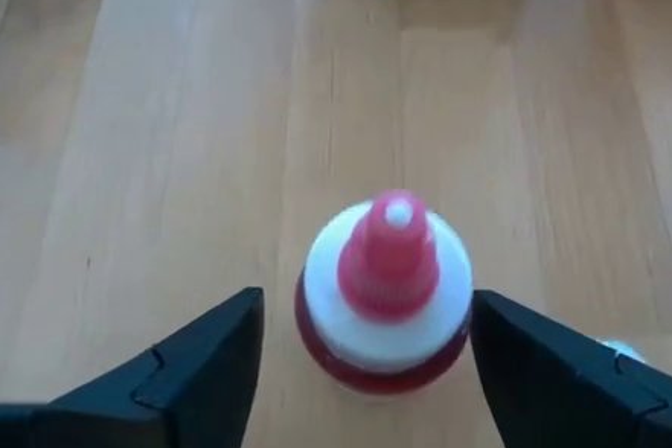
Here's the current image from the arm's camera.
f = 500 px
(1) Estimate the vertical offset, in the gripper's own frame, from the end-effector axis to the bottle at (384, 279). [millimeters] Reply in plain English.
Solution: Roughly 26 mm up.
